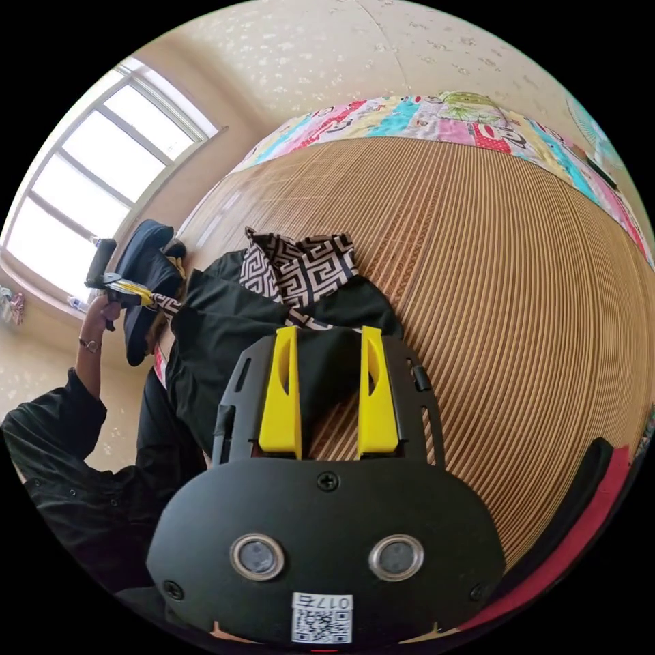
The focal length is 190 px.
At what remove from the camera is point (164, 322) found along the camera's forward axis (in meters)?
0.50

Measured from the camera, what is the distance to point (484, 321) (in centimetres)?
18.4

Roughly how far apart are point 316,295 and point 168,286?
51.7cm

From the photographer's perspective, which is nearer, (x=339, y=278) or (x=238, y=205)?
(x=339, y=278)

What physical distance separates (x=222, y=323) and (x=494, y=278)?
440 millimetres

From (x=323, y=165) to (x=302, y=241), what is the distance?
1.230 ft

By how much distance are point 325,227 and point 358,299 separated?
18.3cm

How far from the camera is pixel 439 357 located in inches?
7.73

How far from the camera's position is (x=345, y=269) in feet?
0.88

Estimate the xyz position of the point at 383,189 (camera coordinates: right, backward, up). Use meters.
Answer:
(0.114, -0.319, 0.302)

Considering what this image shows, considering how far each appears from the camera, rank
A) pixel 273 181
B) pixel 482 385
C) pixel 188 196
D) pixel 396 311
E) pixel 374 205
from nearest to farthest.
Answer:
pixel 482 385
pixel 396 311
pixel 374 205
pixel 273 181
pixel 188 196

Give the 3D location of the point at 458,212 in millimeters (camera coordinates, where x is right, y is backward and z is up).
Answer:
(218, -236, 205)

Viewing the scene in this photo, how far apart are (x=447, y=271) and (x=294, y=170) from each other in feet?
1.95

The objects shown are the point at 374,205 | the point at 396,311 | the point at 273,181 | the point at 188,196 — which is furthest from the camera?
the point at 188,196

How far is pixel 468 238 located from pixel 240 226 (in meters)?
0.56

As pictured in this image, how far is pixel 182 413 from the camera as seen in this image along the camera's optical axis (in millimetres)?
315

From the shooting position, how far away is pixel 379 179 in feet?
1.08

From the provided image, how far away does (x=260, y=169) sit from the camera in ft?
2.09

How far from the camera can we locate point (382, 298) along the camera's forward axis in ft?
0.77

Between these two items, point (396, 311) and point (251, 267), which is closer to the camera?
point (396, 311)

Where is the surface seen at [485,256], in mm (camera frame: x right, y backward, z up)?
(223, -202, 111)

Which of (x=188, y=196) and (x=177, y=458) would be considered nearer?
(x=177, y=458)

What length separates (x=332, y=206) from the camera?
34.5 centimetres
